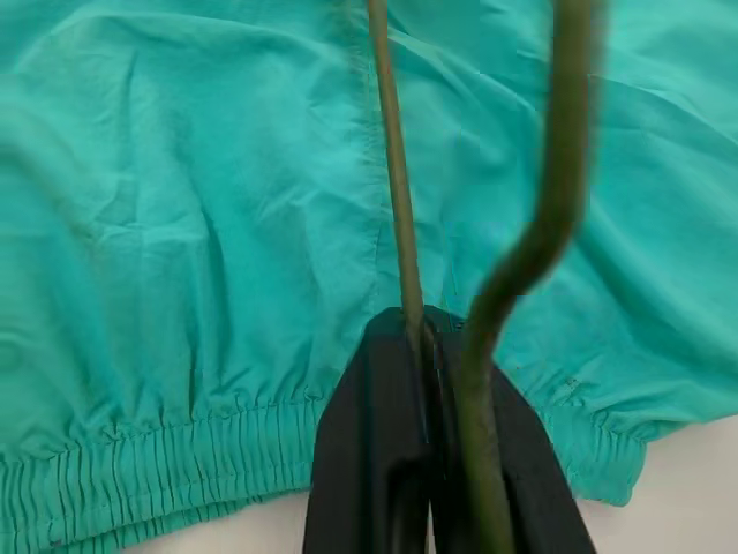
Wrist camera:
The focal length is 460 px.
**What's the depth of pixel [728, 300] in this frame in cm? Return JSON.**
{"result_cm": 17.2}

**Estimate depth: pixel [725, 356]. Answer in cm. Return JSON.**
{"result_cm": 16.2}

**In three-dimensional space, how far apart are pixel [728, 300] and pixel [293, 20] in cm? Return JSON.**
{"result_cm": 20.1}

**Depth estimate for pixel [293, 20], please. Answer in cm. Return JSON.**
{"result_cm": 17.8}

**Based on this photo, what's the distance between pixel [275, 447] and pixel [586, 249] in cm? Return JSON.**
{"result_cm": 13.8}

